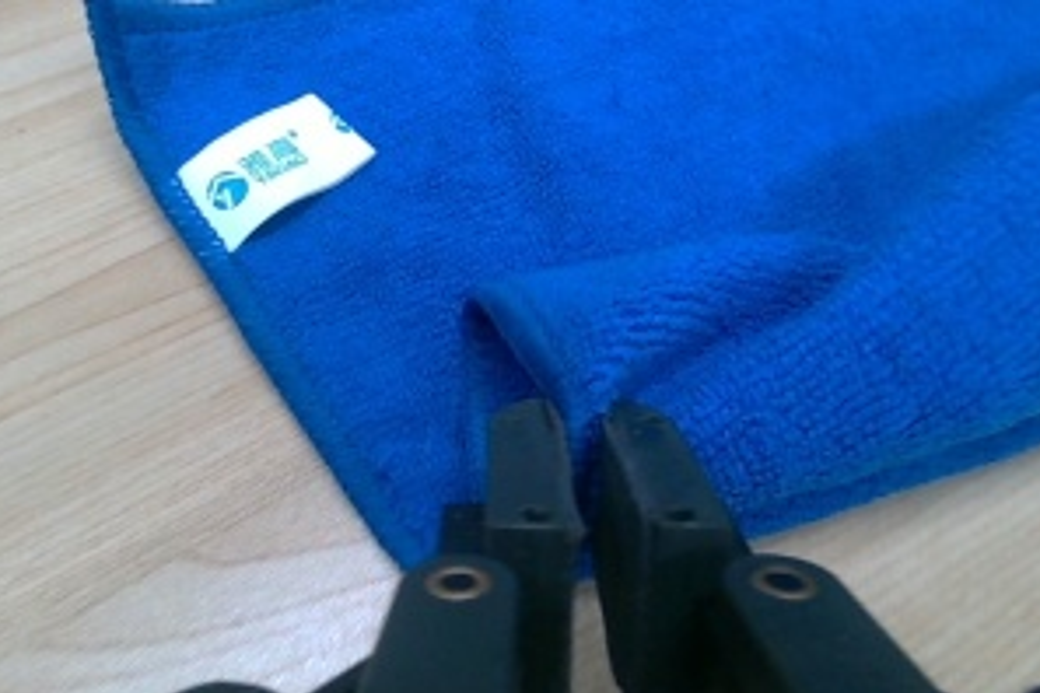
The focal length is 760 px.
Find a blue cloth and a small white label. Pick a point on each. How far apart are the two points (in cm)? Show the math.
Blue cloth: pixel (842, 225), depth ≈ 14.1 cm
Small white label: pixel (295, 148), depth ≈ 15.0 cm
Gap in the image plane ≈ 10.5 cm
Depth gap = 15.0 − 14.1 = 0.9 cm
Distance = √(gap in the image plane² + depth gap²) = √(10.5² + 0.9²) = 10.5 cm
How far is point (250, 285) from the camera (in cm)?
13.8
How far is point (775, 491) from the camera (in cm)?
10.0
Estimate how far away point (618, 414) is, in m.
0.10
